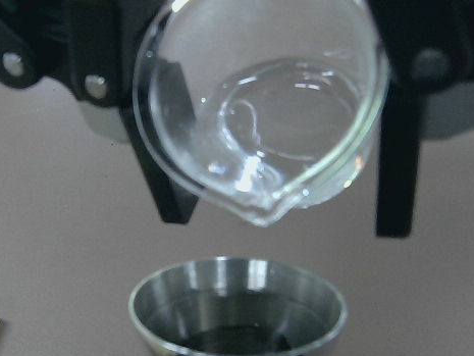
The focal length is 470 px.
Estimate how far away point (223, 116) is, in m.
0.119
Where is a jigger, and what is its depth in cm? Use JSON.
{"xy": [238, 333], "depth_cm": 12.1}
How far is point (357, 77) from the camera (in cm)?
9.9
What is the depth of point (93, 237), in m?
0.415
